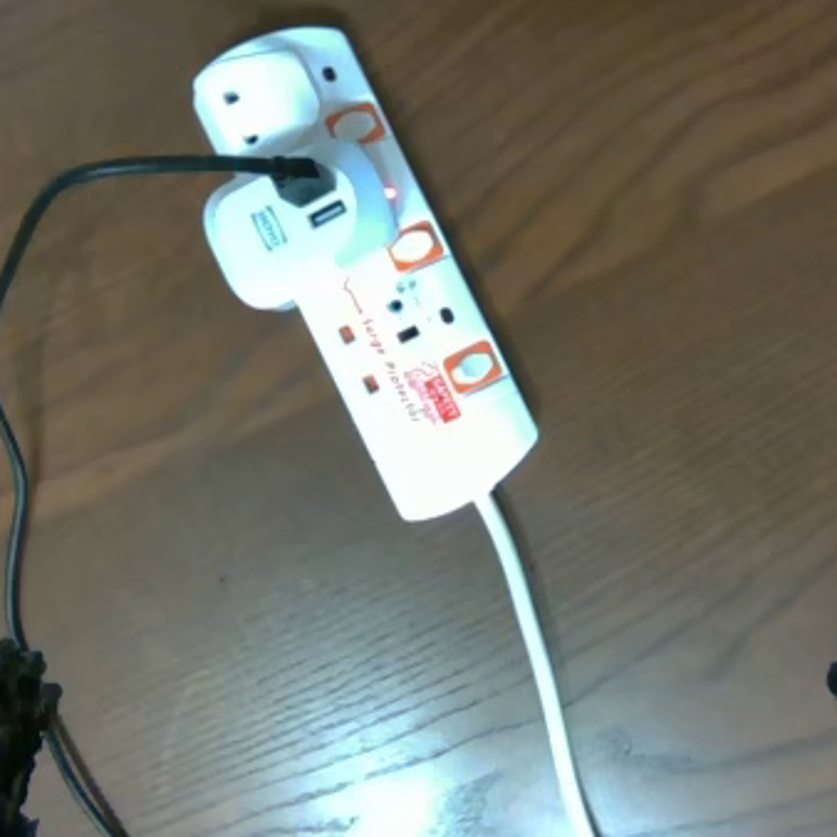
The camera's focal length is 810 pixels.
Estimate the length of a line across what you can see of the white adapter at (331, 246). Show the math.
True span ≈ 20.3 cm
Edge pixels: (230, 49), (463, 503)
Span in the image = √((463 - 230)² + (503 - 49)²) = 510 px
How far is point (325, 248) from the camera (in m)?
0.29
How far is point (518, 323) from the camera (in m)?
0.34
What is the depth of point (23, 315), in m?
0.36
